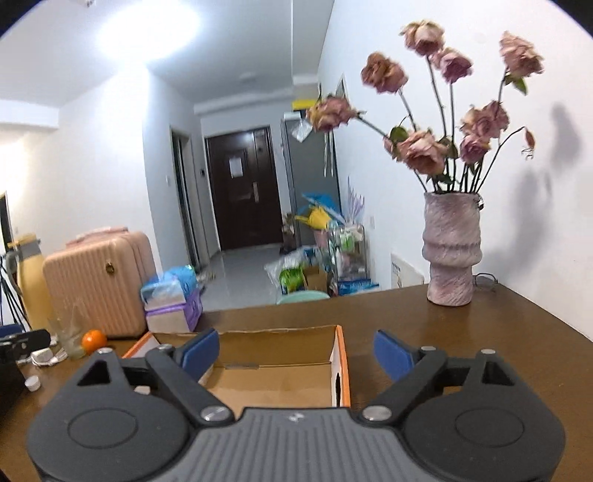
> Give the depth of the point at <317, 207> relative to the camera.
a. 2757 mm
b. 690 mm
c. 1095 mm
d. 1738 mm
a
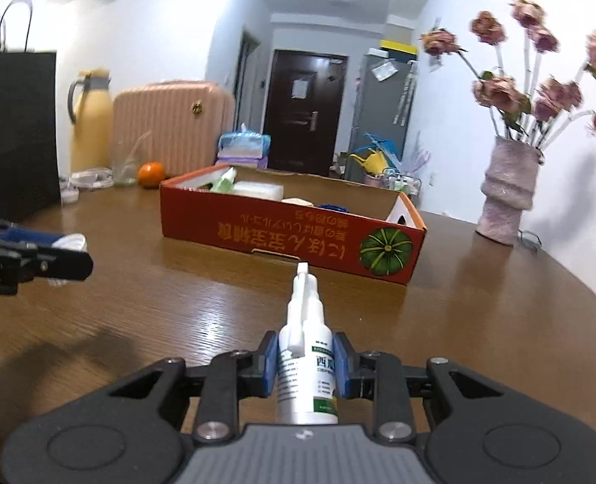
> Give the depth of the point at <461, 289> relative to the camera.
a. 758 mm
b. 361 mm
b
